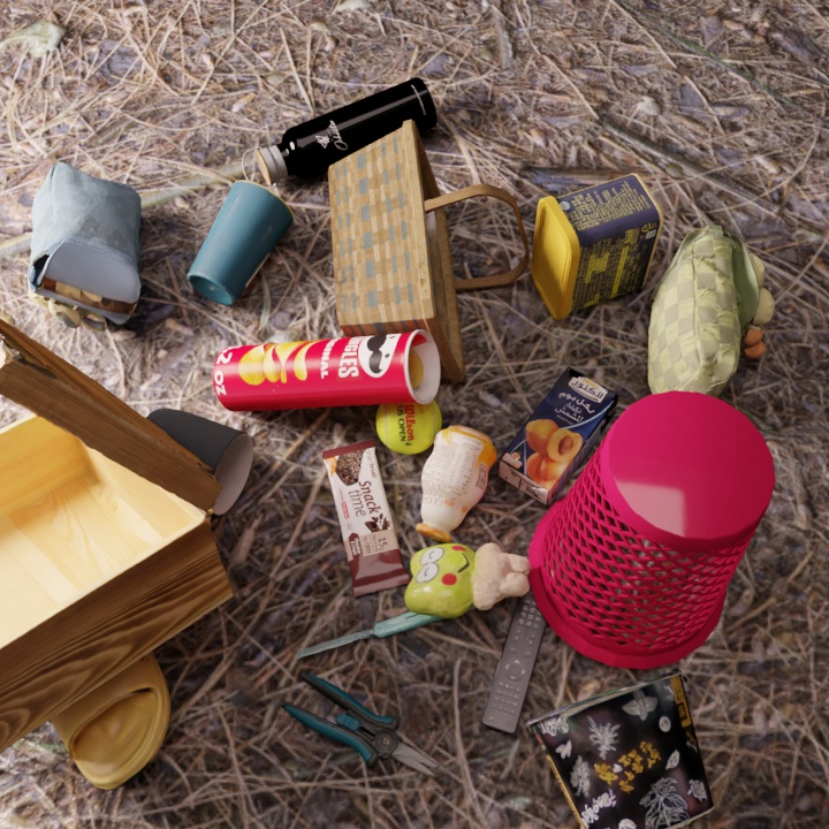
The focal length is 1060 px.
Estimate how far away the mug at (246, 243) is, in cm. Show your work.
Edges: (269, 190), (213, 301)
Physical size across the view ≈ 13.7 cm
Size in the image = sqrt((269 - 213)^2 + (301 - 190)^2) = 124 px
Depth = focal length * physical size / size in the image = 1060 * 13.7 / 124 = 117.1 cm
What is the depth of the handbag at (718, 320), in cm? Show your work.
Edges: (736, 236), (652, 393)
Physical size across the view ≈ 17.9 cm
Size in the image = sqrt((736 - 652)^2 + (393 - 236)^2) = 178 px
Depth = focal length * physical size / size in the image = 1060 * 17.9 / 178 = 106.6 cm
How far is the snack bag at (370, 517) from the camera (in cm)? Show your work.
Edges: (345, 445), (382, 590)
Physical size across the view ≈ 14.6 cm
Size in the image = sqrt((382 - 345)^2 + (590 - 445)^2) = 150 px
Depth = focal length * physical size / size in the image = 1060 * 14.6 / 150 = 103.2 cm
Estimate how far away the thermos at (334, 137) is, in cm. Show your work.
Edges: (258, 171), (433, 101)
Physical size across the view ≈ 21.9 cm
Size in the image = sqrt((433 - 258)^2 + (171 - 101)^2) = 188 px
Depth = focal length * physical size / size in the image = 1060 * 21.9 / 188 = 123.5 cm
